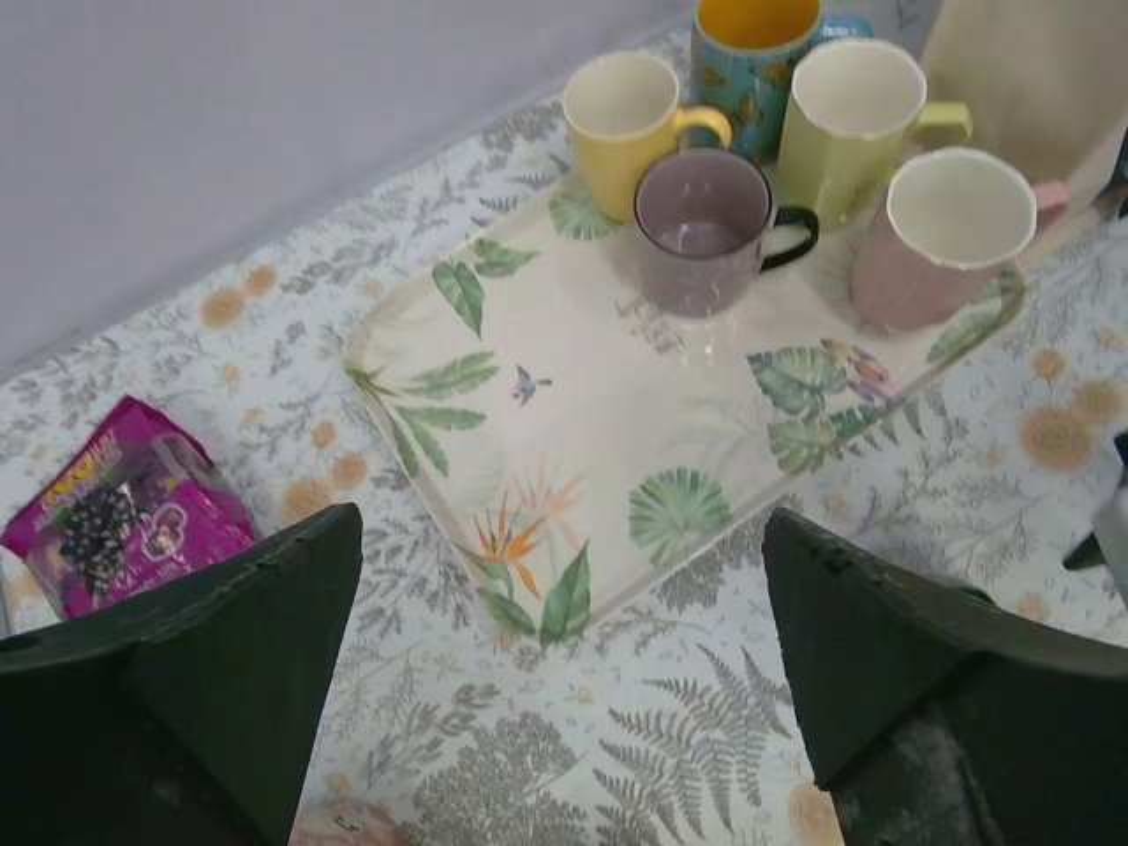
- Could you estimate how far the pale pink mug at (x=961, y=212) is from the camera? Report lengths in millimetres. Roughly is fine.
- 427 millimeters
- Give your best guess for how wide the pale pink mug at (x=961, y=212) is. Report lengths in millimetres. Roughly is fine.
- 82 millimeters
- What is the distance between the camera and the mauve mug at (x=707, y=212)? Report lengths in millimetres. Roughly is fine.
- 513 millimeters
